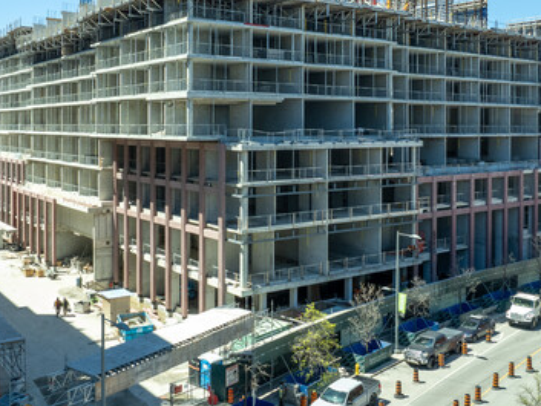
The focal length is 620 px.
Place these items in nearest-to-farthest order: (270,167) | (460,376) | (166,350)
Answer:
1. (166,350)
2. (460,376)
3. (270,167)

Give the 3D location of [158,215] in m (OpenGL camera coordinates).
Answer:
(-9.16, -0.95, -51.27)

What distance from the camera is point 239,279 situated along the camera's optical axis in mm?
43285

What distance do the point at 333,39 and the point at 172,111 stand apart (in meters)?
14.9

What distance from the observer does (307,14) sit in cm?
4933

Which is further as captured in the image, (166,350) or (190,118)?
(190,118)

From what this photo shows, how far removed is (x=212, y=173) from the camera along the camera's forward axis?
46.1m

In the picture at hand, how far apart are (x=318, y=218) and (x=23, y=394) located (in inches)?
924

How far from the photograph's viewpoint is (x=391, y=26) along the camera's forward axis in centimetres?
5492

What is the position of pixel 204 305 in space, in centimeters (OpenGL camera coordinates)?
(-484, -750, -4652)

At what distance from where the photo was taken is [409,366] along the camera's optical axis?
39318 mm

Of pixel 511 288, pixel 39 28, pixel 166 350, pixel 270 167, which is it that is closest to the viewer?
pixel 166 350

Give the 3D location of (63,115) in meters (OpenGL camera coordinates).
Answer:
(-22.14, 9.40, -66.22)

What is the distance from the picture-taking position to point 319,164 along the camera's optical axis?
46.8 meters

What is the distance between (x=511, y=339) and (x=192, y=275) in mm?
23173

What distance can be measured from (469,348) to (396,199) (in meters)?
15.1

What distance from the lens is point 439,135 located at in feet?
200

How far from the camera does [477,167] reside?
204 ft

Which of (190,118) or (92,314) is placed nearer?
(190,118)

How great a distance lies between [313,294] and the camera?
48540 mm

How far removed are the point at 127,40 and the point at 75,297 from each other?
72.6ft

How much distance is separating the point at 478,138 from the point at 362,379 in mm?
39843

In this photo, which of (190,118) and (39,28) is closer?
(190,118)
